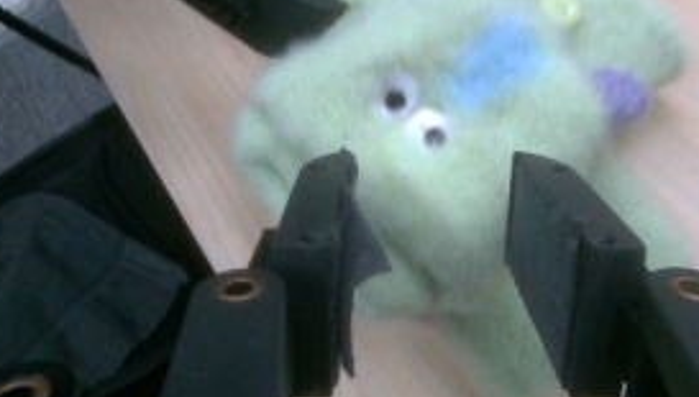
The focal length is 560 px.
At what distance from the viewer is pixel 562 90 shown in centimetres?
10.0

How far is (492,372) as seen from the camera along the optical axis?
13.2cm

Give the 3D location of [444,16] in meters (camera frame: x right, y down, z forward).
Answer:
(0.018, -0.034, 0.102)

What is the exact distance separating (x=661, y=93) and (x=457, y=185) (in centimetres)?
9.8

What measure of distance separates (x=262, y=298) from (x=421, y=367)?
0.090m

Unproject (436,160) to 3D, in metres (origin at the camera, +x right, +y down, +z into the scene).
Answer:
(0.015, -0.007, 0.097)

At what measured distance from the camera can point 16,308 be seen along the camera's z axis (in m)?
0.261

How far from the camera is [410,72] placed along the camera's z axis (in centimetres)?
10.0

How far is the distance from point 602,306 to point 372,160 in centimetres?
4.5

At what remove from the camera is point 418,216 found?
0.093m

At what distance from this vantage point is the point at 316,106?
0.330ft

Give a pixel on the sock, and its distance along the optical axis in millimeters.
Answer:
(464, 108), 100 millimeters

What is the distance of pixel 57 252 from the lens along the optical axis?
27.4 cm

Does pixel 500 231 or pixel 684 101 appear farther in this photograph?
pixel 684 101

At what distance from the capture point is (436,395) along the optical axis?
14.1 centimetres

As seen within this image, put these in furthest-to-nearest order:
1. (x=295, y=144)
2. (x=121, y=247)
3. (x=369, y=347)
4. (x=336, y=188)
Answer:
(x=121, y=247), (x=369, y=347), (x=295, y=144), (x=336, y=188)

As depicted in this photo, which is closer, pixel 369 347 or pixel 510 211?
pixel 510 211
